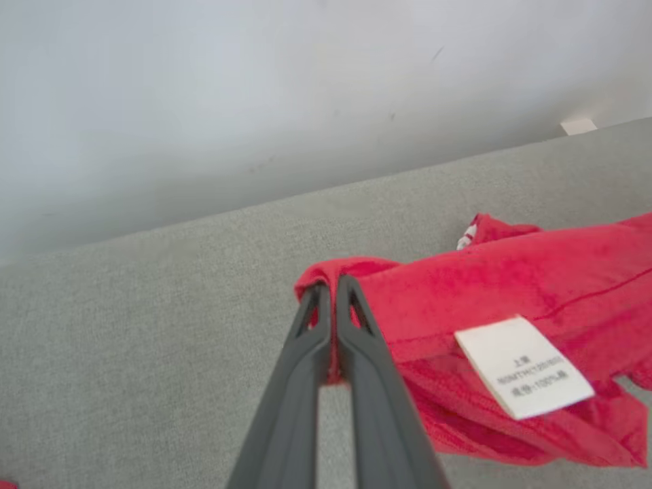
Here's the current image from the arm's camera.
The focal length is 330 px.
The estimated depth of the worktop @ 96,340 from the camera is 9.2 inches.
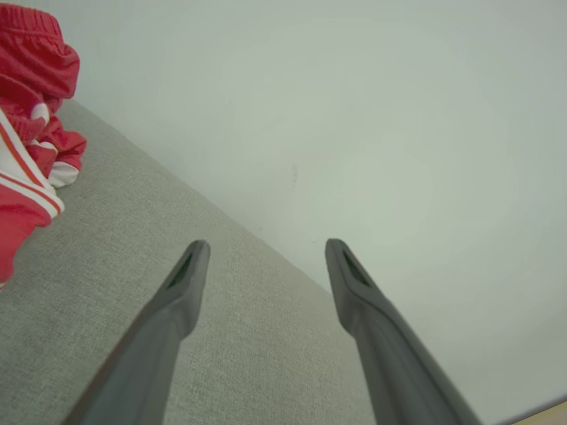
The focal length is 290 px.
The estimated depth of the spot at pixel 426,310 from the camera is 33.0 inches.
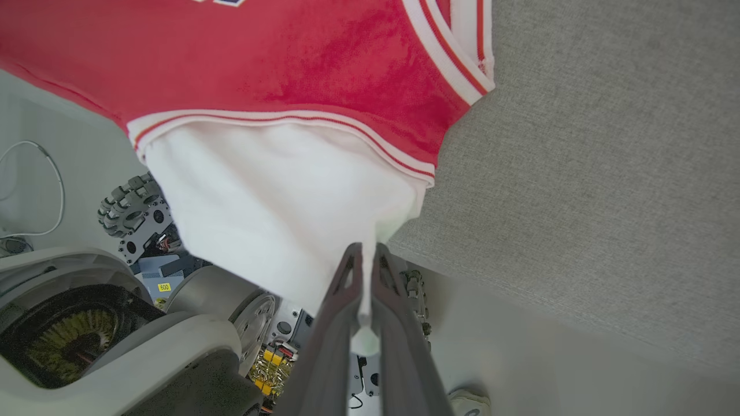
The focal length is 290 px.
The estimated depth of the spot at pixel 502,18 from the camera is 5.7 inches.
